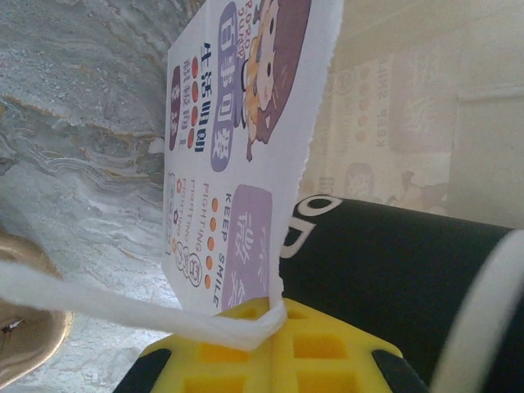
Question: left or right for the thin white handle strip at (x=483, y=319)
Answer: right

